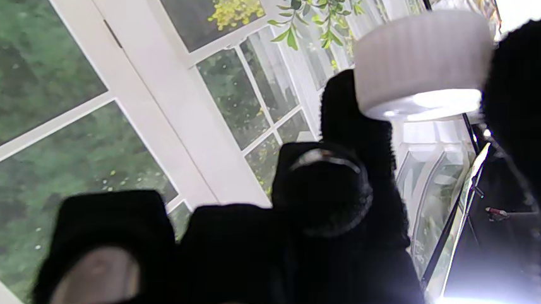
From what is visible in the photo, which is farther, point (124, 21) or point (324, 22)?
point (324, 22)

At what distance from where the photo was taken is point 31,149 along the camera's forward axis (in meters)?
0.382

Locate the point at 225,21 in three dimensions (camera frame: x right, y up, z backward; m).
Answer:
(-0.075, 0.217, -0.567)

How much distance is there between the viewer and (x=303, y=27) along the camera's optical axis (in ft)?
2.365

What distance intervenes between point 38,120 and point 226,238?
403 millimetres

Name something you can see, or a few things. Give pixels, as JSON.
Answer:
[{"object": "cap", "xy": [422, 63]}]

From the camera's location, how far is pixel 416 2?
3.821 ft

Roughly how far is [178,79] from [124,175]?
0.157 m

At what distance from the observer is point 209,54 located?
1.784 feet

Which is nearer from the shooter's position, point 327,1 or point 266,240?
point 266,240

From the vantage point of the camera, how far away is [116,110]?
443 mm

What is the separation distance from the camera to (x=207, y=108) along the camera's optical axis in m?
0.542

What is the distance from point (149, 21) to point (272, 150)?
0.995ft

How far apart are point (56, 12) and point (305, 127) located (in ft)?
1.544

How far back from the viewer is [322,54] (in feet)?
2.536

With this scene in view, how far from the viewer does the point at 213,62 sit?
1.804 ft

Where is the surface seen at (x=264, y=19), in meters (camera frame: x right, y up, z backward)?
(-0.011, 0.246, -0.632)

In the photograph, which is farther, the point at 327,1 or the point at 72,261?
the point at 327,1
